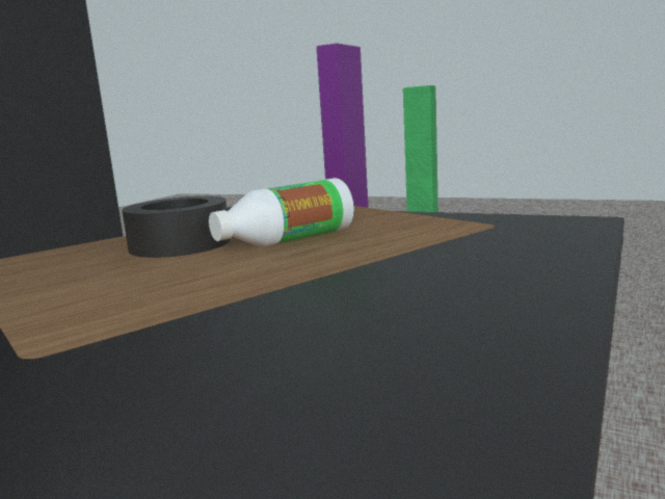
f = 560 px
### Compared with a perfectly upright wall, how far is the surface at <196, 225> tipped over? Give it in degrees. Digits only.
0

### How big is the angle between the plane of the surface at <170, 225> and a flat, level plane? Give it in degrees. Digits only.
90

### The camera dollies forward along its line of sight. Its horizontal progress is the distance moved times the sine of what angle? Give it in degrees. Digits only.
76

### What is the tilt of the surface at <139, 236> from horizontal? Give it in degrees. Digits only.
90

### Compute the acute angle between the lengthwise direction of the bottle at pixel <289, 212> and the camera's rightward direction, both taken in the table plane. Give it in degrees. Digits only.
36

